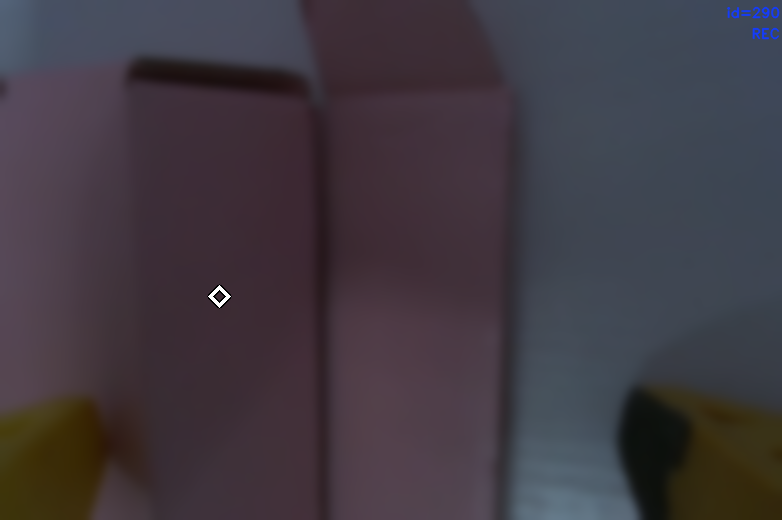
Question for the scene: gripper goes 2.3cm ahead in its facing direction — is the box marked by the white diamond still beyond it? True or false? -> False.
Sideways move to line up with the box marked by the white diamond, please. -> 2.5cm to the left.
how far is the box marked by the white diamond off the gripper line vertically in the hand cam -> 1.7cm up.
